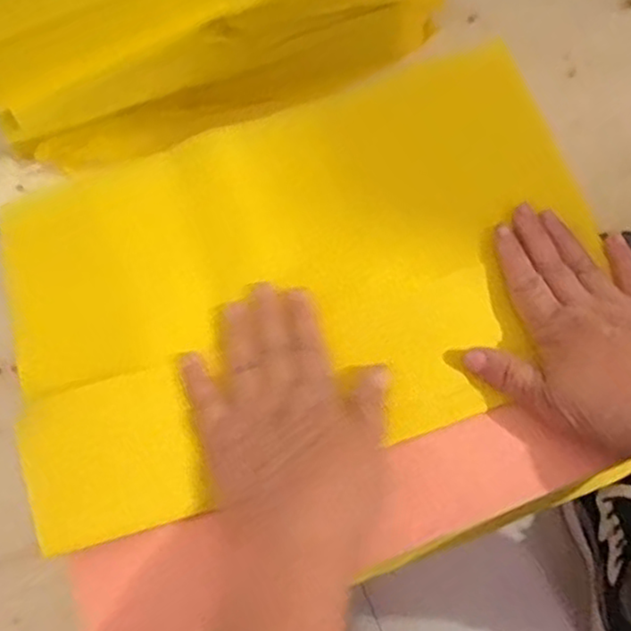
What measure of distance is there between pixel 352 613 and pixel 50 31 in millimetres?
669

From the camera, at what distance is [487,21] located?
0.64 m

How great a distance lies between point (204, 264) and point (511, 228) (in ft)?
0.62

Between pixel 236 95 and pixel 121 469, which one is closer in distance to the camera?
pixel 121 469

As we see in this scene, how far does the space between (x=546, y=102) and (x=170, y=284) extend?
0.38 metres

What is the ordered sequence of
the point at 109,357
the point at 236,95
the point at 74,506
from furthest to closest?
the point at 236,95
the point at 109,357
the point at 74,506

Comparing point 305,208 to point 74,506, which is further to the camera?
point 305,208

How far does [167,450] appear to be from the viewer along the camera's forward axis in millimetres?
386

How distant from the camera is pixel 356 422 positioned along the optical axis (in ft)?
1.26

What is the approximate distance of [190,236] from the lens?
0.43 metres

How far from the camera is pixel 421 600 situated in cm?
83.2

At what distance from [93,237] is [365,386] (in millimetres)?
184

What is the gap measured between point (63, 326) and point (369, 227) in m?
0.19

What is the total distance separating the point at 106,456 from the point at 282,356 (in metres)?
0.11

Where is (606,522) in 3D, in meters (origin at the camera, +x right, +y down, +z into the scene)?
(0.318, 0.226, 0.783)

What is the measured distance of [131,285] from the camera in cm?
41.7

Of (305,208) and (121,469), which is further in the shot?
(305,208)

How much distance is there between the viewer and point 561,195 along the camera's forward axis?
1.472ft

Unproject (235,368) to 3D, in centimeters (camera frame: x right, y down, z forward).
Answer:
(-4.6, 3.0, 40.6)

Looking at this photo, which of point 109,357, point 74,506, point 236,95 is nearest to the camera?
point 74,506

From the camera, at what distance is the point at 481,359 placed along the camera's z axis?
40.1cm

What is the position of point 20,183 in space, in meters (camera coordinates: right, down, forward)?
(-0.248, -0.111, 0.588)

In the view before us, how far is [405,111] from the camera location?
449 mm
